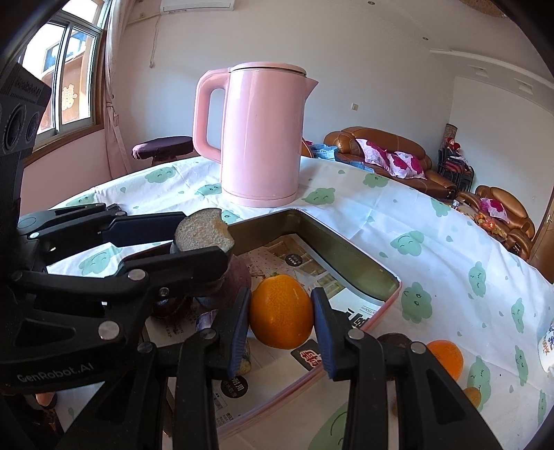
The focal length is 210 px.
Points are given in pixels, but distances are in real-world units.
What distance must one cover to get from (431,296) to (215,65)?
2484mm

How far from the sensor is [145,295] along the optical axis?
0.206 feet

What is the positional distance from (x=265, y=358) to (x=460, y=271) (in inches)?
12.16

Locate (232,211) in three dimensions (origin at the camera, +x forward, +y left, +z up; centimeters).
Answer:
(31.1, 7.1, 4.1)

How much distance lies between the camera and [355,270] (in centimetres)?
19.9

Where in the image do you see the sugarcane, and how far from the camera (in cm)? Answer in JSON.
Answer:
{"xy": [203, 232], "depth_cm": 11.1}

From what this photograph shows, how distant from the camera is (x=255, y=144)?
28.9cm

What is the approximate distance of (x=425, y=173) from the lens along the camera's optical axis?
2.595 metres

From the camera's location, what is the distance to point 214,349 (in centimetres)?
7.1

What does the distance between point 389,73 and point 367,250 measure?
10.980ft

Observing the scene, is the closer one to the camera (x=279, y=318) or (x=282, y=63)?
(x=279, y=318)

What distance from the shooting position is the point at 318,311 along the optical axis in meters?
0.098

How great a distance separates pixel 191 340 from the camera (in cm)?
7.1

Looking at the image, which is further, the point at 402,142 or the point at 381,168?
the point at 402,142

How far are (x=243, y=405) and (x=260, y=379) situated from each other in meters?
0.023

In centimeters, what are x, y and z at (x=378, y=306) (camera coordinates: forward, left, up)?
(17.8, -9.3, -6.4)

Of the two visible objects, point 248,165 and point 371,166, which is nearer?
point 248,165

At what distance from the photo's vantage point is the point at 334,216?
32.8 centimetres
